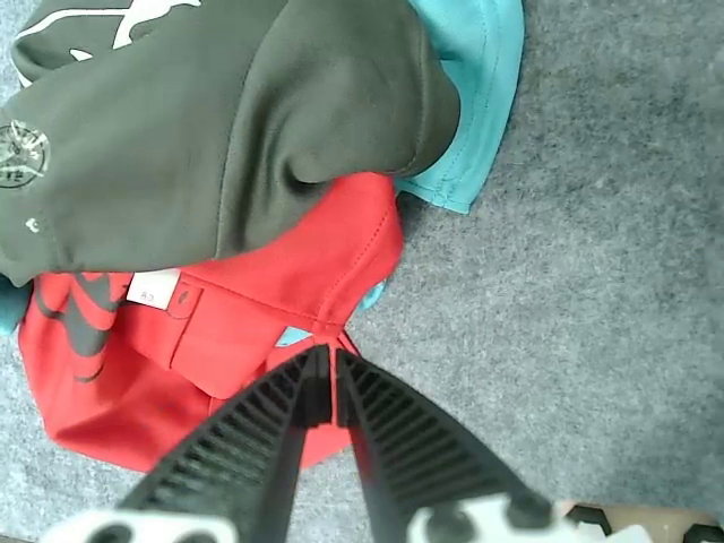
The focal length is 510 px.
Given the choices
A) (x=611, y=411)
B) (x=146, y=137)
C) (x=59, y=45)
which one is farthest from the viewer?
(x=611, y=411)

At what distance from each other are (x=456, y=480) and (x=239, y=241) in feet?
0.402

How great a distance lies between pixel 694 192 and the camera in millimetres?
225

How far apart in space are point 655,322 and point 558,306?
0.142ft

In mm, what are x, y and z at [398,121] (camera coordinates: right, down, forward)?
(13, -50, 169)

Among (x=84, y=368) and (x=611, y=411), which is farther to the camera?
(x=611, y=411)

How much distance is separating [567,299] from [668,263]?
0.150 feet

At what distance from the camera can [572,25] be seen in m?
0.223

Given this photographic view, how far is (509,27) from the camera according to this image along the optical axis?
206 millimetres

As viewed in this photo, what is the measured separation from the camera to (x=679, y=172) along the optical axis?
0.225m

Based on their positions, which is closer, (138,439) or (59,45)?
(59,45)

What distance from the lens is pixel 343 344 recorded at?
264 millimetres

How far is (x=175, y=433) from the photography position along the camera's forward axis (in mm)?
258

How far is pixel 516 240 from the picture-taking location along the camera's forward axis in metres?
0.242

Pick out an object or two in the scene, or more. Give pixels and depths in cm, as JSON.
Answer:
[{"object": "red shirt", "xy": [259, 307], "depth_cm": 20.4}, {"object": "teal shirt", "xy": [480, 67], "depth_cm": 21.7}, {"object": "dark olive shirt", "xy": [226, 125], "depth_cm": 16.4}]

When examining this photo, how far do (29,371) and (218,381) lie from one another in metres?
0.082

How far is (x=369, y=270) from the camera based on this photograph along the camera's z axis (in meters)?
0.212

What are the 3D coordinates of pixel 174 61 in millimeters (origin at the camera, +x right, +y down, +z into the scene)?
(-59, -68, 164)
